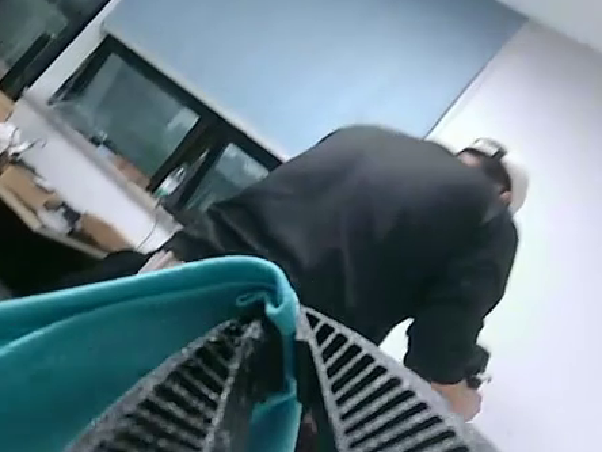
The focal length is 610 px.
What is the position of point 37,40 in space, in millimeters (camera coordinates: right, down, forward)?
(-1120, -791, 2661)

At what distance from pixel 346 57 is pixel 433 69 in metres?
0.350

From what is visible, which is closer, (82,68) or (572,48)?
(572,48)

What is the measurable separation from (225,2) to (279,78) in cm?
48.6

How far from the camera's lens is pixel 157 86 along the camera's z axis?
2618 millimetres

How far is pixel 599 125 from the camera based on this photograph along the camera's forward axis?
6.770 feet

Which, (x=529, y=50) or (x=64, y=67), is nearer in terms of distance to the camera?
(x=529, y=50)

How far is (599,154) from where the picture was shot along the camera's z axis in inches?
79.93

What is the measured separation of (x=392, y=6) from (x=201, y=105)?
34.33 inches

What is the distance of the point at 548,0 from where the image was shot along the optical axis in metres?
2.174

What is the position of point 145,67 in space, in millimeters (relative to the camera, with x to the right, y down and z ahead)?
(-666, -682, 2666)

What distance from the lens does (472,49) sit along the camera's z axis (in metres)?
2.293

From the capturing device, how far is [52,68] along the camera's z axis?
105.48 inches

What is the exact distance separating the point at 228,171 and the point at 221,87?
1.226 ft

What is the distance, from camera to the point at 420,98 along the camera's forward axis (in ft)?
7.468

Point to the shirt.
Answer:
(64,367)

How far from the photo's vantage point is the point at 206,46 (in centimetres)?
260.3
